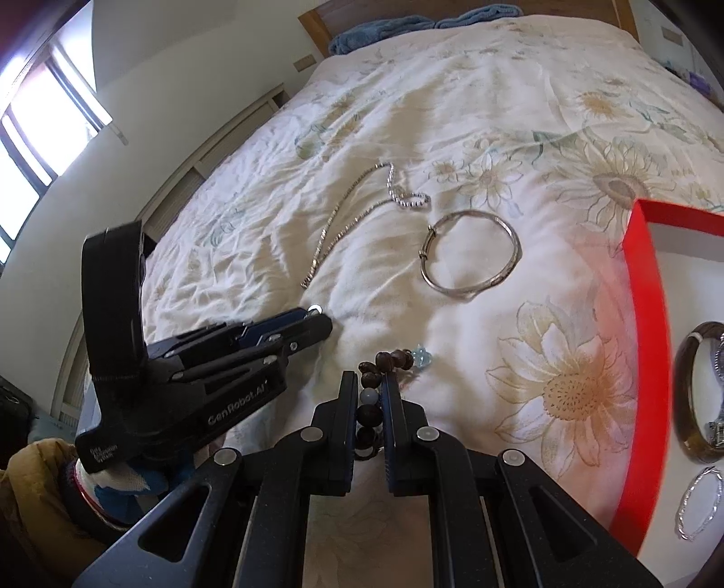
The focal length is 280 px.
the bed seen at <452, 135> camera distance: 9.6 inches
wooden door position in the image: can't see any wooden door
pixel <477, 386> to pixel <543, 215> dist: 4.5 inches
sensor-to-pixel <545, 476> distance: 2.2 inches
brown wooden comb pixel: not in the image
